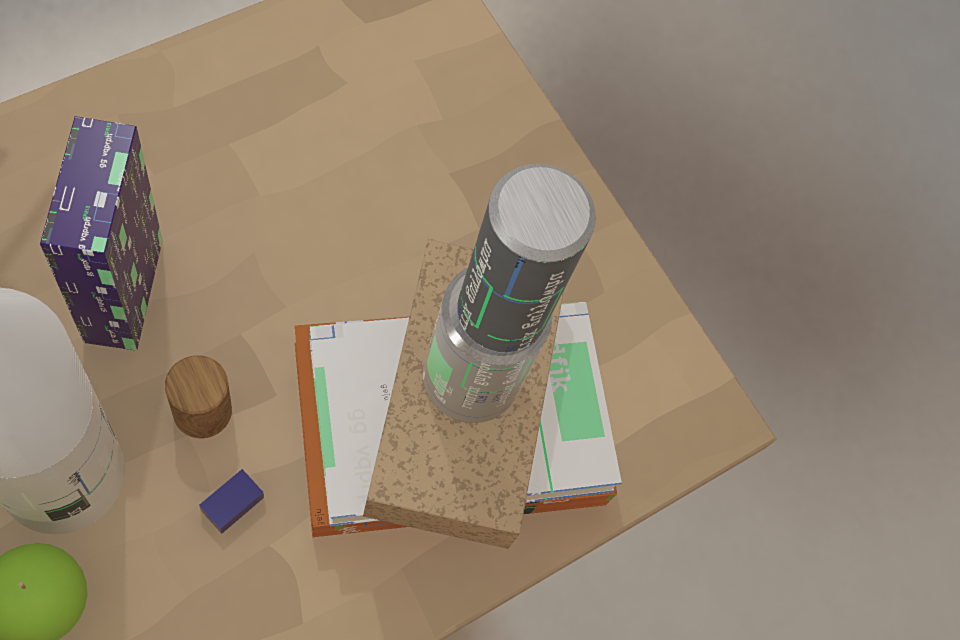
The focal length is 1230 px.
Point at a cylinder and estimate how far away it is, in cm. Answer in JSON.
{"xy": [199, 396], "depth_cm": 84.6}
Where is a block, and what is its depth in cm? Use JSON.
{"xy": [231, 501], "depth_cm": 86.7}
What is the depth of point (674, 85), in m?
1.94
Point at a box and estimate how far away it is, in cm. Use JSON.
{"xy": [103, 233], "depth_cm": 76.2}
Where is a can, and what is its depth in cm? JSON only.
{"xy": [524, 256], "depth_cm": 58.7}
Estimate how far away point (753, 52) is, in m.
1.98
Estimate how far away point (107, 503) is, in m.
0.86
